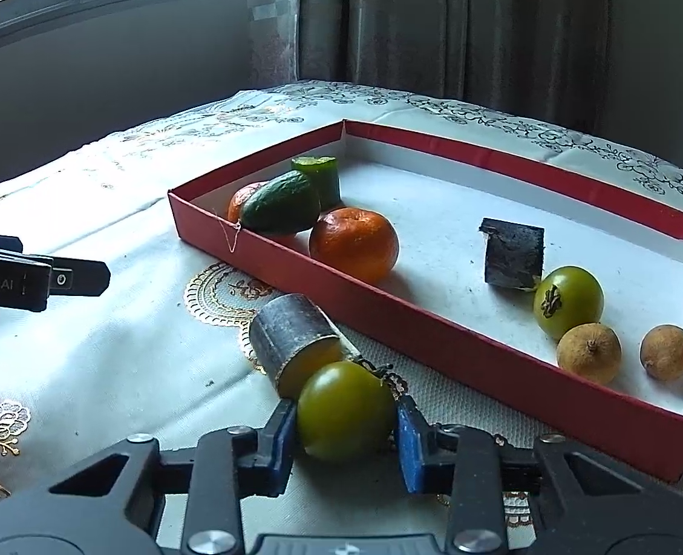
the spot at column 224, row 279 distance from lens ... 250 millimeters.
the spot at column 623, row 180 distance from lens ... 370 millimeters.
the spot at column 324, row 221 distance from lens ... 228 millimeters.
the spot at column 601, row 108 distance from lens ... 1046 millimeters.
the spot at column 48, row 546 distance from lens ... 47 millimeters.
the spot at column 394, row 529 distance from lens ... 131 millimeters.
